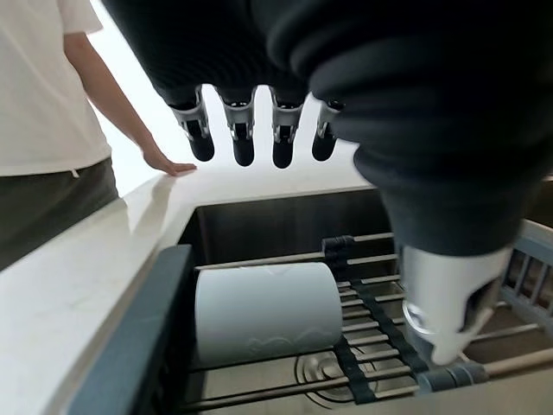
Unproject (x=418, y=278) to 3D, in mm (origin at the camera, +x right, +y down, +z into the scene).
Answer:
(42, 17, 81)

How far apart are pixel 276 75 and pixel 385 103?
4.8 centimetres

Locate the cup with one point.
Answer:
(267, 311)

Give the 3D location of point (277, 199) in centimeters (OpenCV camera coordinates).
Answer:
(-0.4, -3.8, 44.4)

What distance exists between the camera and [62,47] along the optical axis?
0.555 meters

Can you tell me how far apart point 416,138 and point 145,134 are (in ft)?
2.553

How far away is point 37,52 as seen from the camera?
0.495 meters

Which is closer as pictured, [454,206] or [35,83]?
[454,206]

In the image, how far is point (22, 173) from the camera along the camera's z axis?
478mm

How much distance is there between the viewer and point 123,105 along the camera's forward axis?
2.192 feet

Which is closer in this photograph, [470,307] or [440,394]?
[470,307]

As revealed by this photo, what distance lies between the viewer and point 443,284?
0.078 metres

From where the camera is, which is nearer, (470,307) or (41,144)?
(470,307)

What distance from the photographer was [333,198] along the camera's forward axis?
447 millimetres

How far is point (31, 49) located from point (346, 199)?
2.049 feet

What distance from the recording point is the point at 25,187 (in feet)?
1.655

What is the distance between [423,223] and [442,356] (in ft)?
0.213

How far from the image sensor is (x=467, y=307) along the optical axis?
0.269ft
